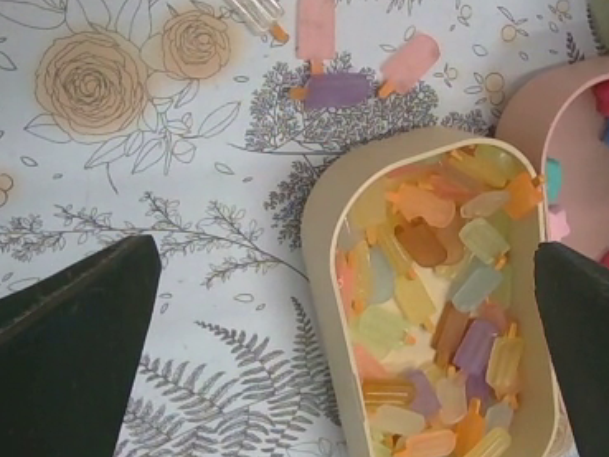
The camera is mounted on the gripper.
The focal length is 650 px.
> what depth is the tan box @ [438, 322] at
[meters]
The depth is 0.324 m.
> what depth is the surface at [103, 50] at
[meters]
The depth is 0.238 m.
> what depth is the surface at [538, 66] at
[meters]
The depth is 0.305 m.
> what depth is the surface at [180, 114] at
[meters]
The depth is 0.255 m.
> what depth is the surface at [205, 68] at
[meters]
The depth is 0.252 m.
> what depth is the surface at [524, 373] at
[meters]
The depth is 0.331 m.
